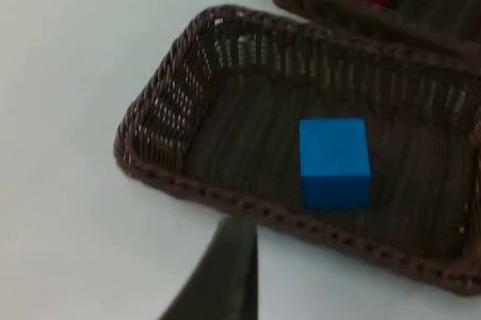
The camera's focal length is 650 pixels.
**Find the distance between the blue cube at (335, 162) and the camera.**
It's 46.6 centimeters away.

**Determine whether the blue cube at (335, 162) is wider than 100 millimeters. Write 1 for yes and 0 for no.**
0

